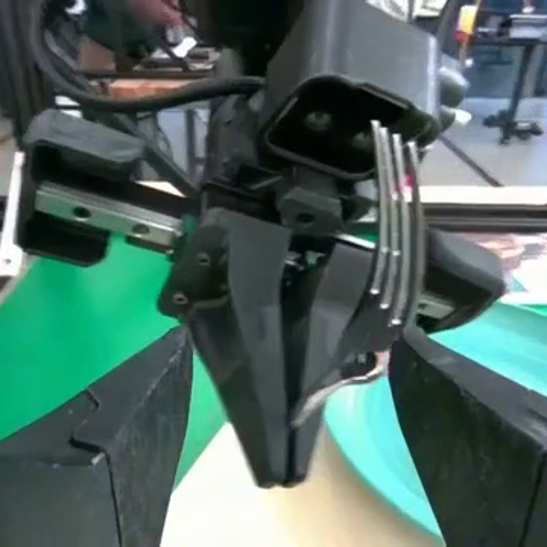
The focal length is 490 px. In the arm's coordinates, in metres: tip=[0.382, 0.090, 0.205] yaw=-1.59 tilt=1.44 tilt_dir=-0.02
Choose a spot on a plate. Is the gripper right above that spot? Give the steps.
Plate: at (520, 342)
Where the gripper would land: (295, 480)
Gap right in the image ≈ 0.210 m
Gap up in the image ≈ 0.248 m
Image right, in the arm's axes = (cos(yaw), sin(yaw)) = (cos(-1.59), sin(-1.59)) = (-0.019, -1.000)
Image up, in the arm's axes = (-sin(yaw), cos(yaw)) = (1.000, -0.019)
Move = gap right * image right + gap up * image up = 0.210 * (-0.019, -1.000) + 0.248 * (1.000, -0.019) = (0.244, -0.215) m
Goal = tip + move = (0.382, 0.090) + (0.244, -0.215) = (0.626, -0.125) m
Distance to move = sqrt(0.244^2 + (-0.215)^2) = 0.325 m
Lined up (within 0.02 m)? 0.325 >= 0.02, so no
